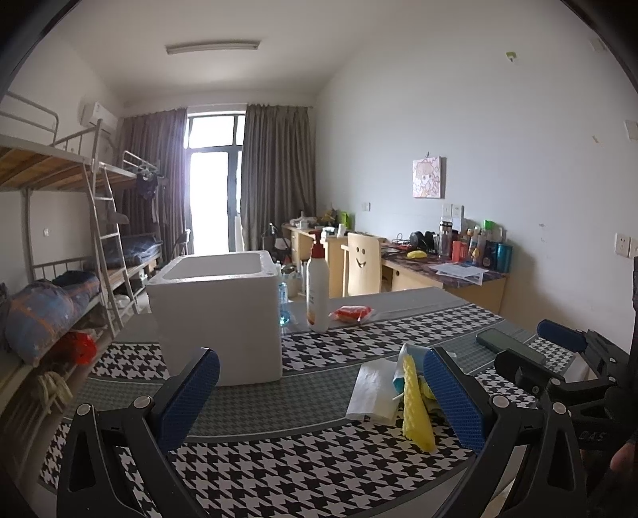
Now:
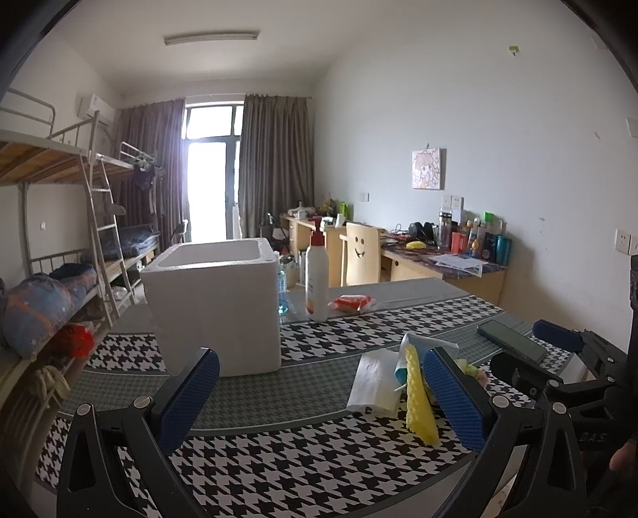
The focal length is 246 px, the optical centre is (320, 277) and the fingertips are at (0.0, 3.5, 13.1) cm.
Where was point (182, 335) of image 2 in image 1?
[186, 345]
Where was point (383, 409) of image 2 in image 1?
[382, 417]
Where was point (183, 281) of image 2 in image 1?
[187, 294]
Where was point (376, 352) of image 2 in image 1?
[375, 361]
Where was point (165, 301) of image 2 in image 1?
[170, 312]
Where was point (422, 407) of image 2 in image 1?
[419, 415]
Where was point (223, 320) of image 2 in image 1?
[226, 331]
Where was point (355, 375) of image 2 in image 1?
[354, 385]
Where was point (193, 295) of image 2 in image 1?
[197, 307]
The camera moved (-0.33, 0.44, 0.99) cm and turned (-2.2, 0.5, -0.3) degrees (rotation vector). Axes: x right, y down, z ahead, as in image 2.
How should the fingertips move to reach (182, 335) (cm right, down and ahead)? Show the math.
Same point in image 1: (186, 345)
Lens distortion: too large to triangulate
Depth by eye ≈ 26.9 cm
Right of the camera ≈ -17.5 cm
Down from the camera ≈ 7.3 cm
From the fingertips = (right, down, depth) − fingertips = (-17.5, 7.3, 26.9) − (0.0, 3.5, 13.1) = (-17.5, 3.8, 13.8) cm
Between the fingers? no
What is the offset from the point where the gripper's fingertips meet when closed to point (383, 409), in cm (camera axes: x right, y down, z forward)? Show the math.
Same point in image 1: (382, 417)
Lens distortion: too large to triangulate
Depth by eye ≈ 24.7 cm
Right of the camera ≈ 7.2 cm
Down from the camera ≈ 15.1 cm
From the fingertips = (right, down, depth) − fingertips = (7.2, 15.1, 24.7) − (0.0, 3.5, 13.1) = (7.2, 11.6, 11.6) cm
Between the fingers? no
